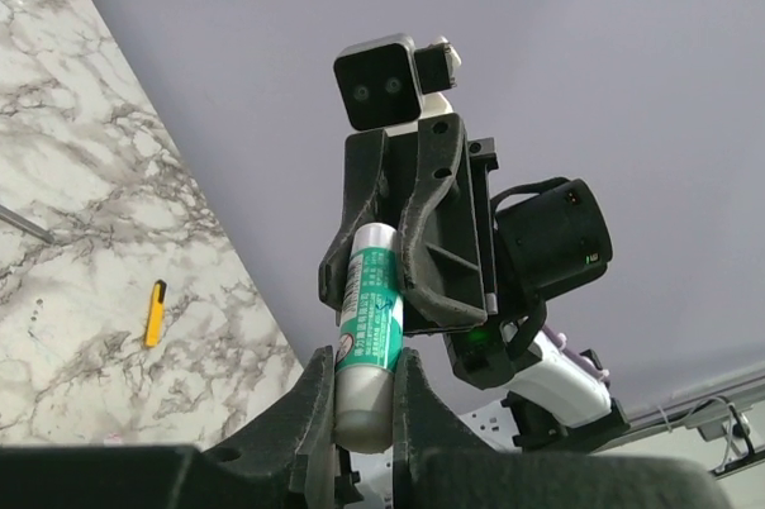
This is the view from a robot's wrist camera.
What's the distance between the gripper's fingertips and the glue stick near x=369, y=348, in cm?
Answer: 1.6 cm
